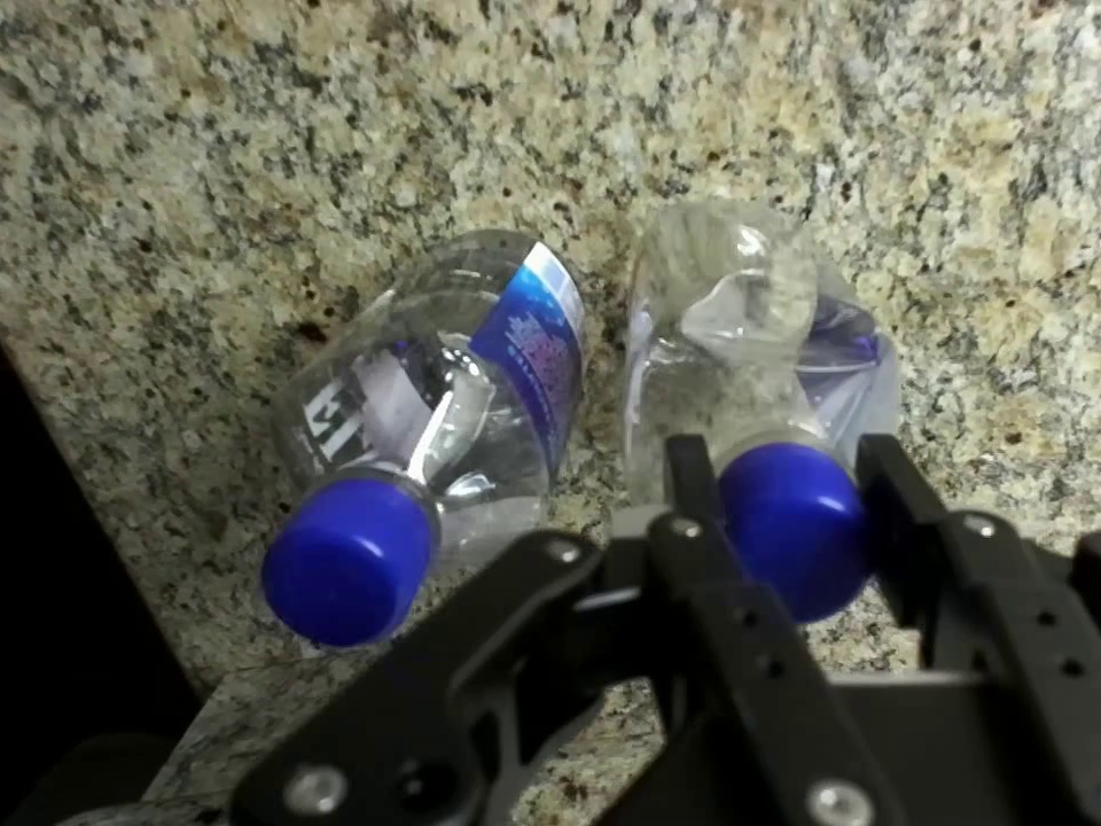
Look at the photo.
> Which is safer from a crop that removes the bottom part of the photo, the bottle near 420,420 or the blue cap near 343,569?
the bottle
> A person stands in front of the camera, facing it. Which of their hands, left or right, is farther from the blue cap near 343,569?
left
